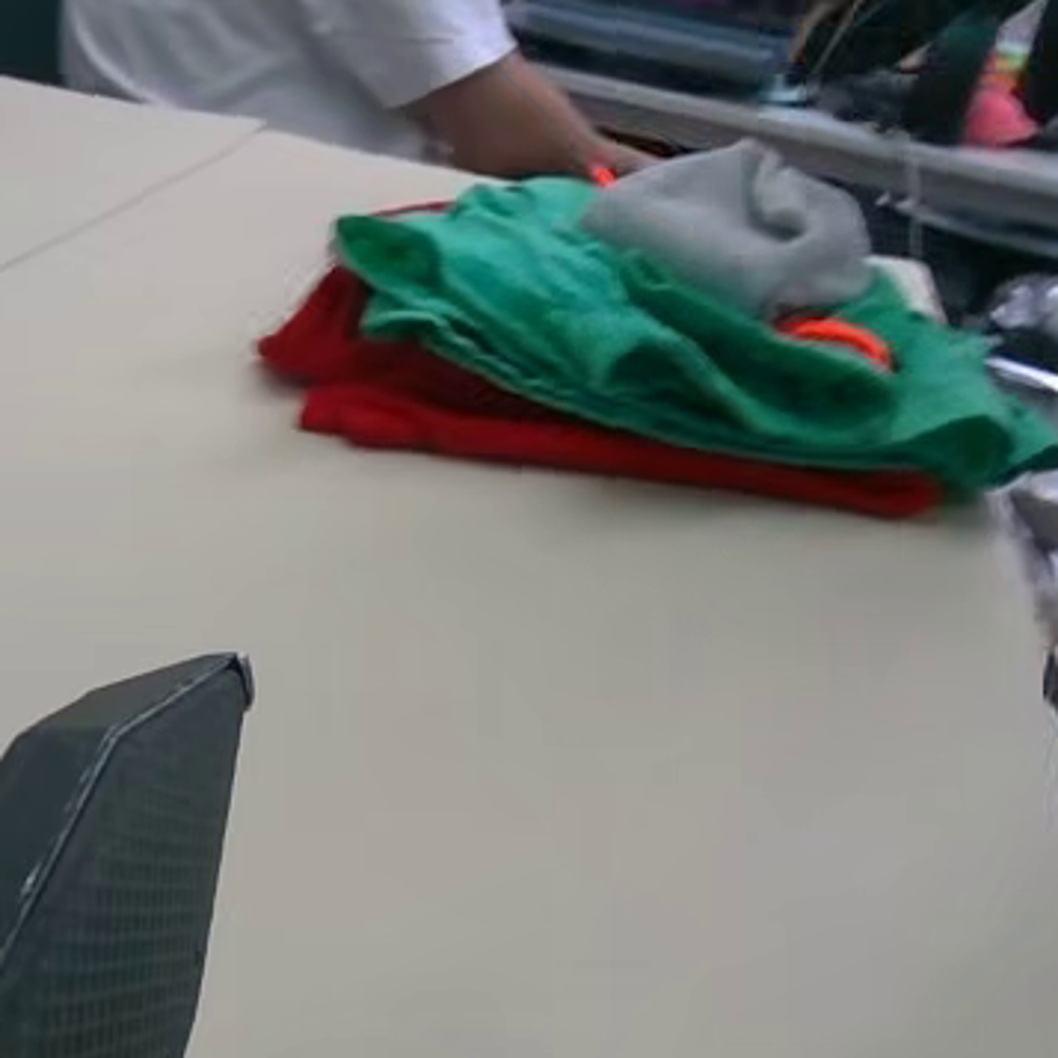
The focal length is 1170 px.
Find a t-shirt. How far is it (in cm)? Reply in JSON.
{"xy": [306, 10], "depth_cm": 92.8}
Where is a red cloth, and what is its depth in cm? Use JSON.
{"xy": [380, 395], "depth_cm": 38.7}
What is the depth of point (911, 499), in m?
0.389
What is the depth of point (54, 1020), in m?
0.062
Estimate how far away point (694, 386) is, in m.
0.383
